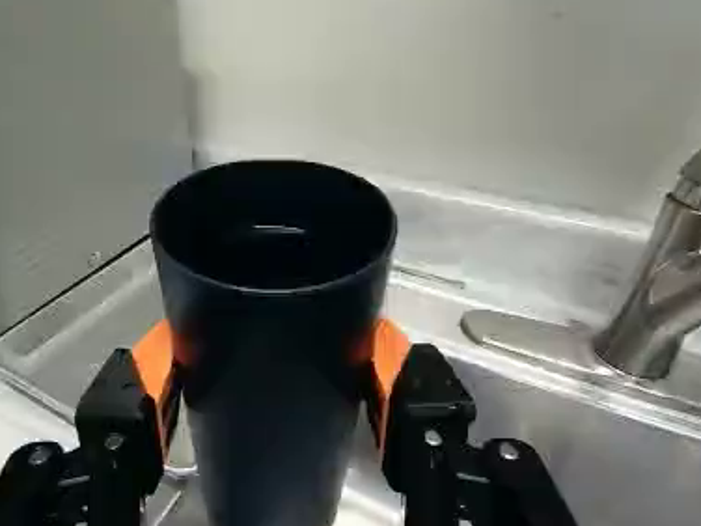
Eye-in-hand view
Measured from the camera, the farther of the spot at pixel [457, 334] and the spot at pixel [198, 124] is the spot at pixel [198, 124].
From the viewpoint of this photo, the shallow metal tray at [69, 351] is 37.1 centimeters away.
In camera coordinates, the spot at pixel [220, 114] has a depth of 55.7 centimeters.
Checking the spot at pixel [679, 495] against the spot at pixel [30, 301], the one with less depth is the spot at pixel [30, 301].
